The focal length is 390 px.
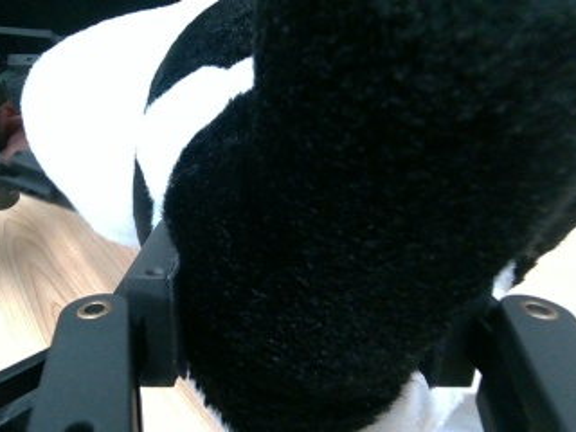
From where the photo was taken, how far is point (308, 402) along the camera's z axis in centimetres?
7.6

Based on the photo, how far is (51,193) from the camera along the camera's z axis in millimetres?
169

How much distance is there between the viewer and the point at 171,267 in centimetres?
7.4

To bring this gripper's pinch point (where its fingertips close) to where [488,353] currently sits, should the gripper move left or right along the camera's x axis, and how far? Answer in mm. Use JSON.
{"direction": "right", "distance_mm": 36}

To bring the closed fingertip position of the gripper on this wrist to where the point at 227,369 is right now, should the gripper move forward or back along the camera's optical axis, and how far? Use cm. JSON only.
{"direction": "back", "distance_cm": 3.6}

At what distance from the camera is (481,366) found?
0.076m

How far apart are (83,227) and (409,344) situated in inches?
11.64

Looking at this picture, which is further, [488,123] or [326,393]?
[326,393]

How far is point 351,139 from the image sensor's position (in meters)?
0.047

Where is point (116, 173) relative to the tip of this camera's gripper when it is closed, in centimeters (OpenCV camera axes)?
(-5.7, -2.0, 1.1)

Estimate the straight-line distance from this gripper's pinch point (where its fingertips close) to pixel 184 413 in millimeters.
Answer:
146

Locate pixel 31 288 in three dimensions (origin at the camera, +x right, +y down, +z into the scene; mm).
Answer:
(-190, 54, 275)

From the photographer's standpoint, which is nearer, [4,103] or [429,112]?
[429,112]

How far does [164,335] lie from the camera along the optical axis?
0.230 feet

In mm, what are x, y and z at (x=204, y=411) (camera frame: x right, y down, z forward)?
(-44, 103, 203)

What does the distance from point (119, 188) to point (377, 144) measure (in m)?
0.103

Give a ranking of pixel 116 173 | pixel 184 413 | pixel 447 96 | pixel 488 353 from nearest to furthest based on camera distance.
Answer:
pixel 447 96 < pixel 488 353 < pixel 116 173 < pixel 184 413

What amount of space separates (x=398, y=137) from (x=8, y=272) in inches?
13.43

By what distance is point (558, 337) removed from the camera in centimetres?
6.4

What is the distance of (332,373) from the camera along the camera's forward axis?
7.5cm

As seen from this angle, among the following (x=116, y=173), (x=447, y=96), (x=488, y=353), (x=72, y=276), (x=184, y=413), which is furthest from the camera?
(x=72, y=276)

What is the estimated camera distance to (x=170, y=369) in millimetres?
71

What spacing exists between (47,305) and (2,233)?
0.343 feet

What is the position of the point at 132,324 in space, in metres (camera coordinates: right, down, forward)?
(-0.028, 0.019, 0.068)

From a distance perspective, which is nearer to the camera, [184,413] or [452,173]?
[452,173]
